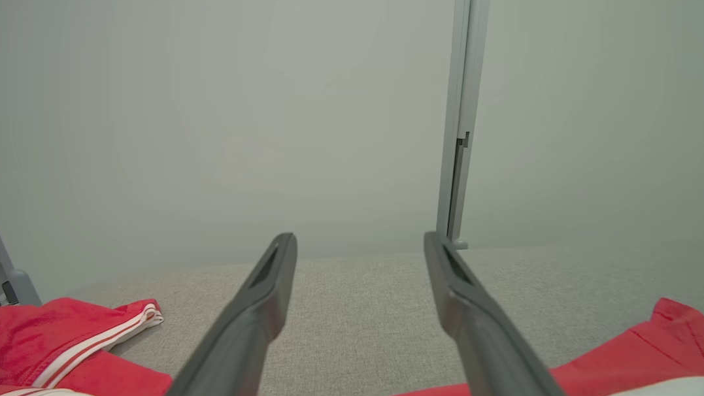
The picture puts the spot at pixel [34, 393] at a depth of 22.5 cm.
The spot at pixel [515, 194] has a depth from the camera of 76.6 cm.
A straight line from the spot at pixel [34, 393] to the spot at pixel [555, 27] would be 90.8 cm long.
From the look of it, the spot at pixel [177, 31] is 56.6 cm from the camera.
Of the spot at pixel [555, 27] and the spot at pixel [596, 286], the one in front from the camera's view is the spot at pixel [596, 286].
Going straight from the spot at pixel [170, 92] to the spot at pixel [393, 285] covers 53.5 cm.
